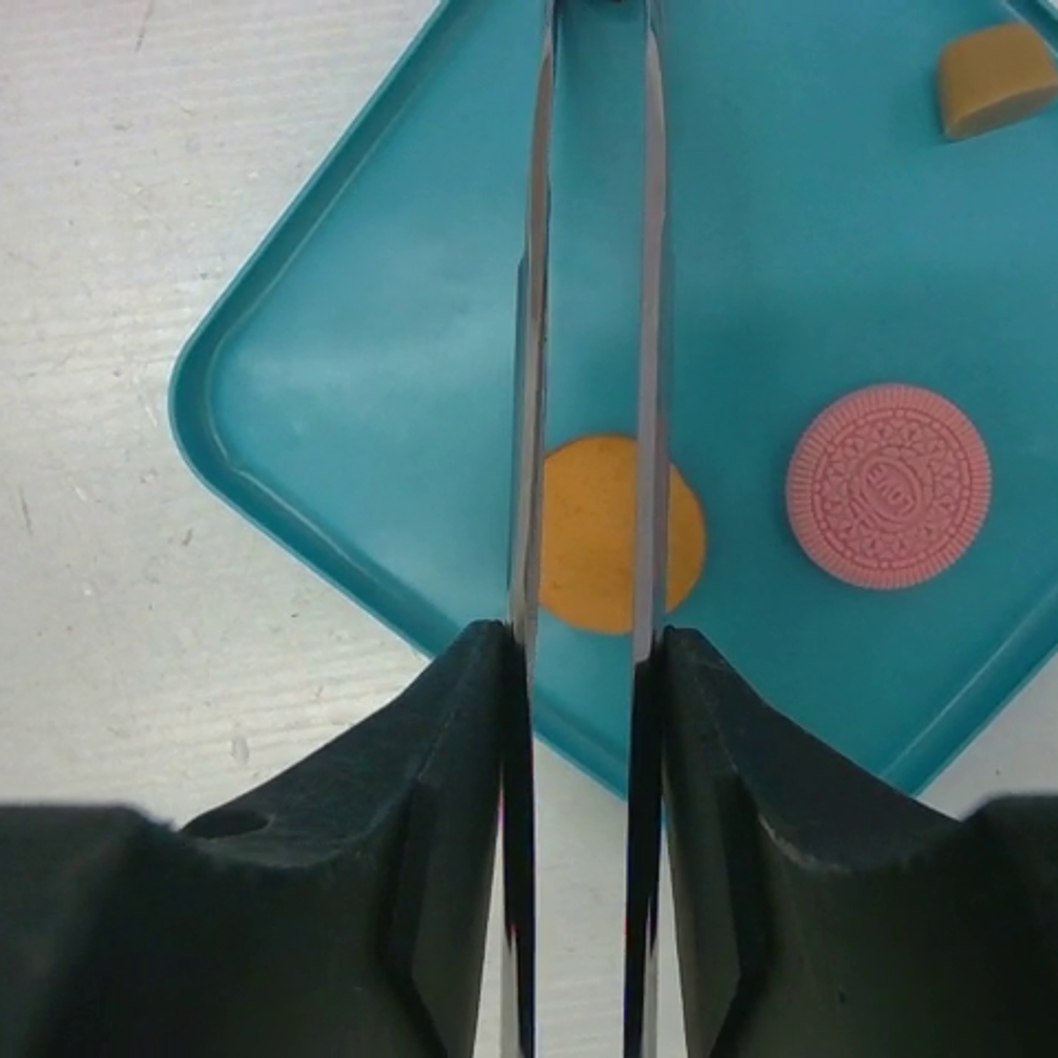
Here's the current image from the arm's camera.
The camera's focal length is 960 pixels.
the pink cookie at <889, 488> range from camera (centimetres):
21
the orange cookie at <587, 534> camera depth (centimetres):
21
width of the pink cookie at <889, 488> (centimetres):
4
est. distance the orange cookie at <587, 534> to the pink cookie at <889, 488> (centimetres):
7
